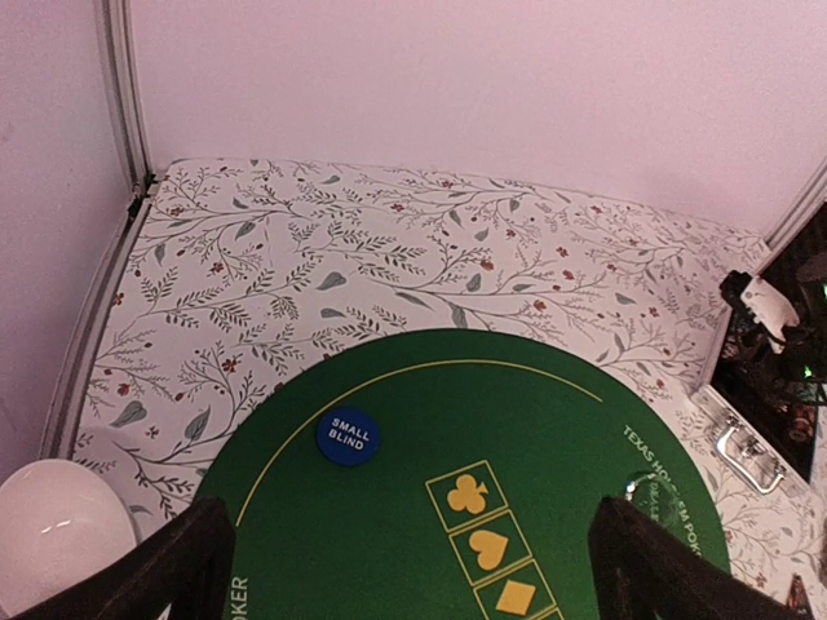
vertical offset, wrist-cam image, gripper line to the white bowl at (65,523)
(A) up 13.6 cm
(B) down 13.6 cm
(B)

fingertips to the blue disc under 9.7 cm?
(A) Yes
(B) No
(B)

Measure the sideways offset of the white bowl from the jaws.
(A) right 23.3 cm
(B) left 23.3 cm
(B)

